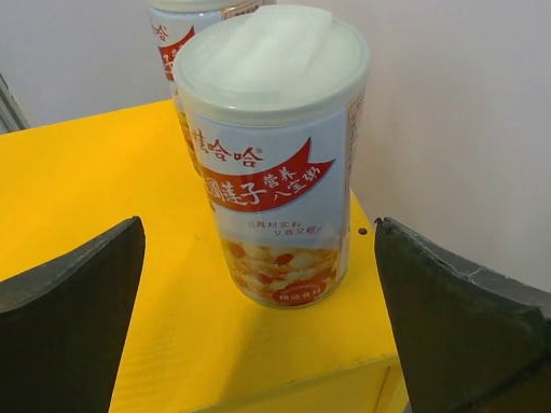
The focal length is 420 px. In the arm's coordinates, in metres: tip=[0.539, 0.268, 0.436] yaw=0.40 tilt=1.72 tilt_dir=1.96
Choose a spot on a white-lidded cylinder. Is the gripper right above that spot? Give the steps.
White-lidded cylinder: pixel (271, 80)
Where the gripper would land: (257, 228)
Offset right in the picture ≈ 0.008 m
Offset up in the picture ≈ 0.015 m
Picture right, in the arm's axes = (cos(yaw), sin(yaw)) = (cos(0.40), sin(0.40)) = (0.921, 0.389)
Picture up, in the arm's axes = (-sin(yaw), cos(yaw)) = (-0.389, 0.921)
Move = offset right × picture right + offset up × picture up = 0.008 × (0.921, 0.389) + 0.015 × (-0.389, 0.921) = (0.002, 0.017) m
Target = tip + move = (0.539, 0.268) + (0.002, 0.017) = (0.541, 0.285) m
Length of the move = √(0.002² + 0.017²) = 0.017 m
Lined up (within 0.02 m)? 0.017 < 0.02, so yes
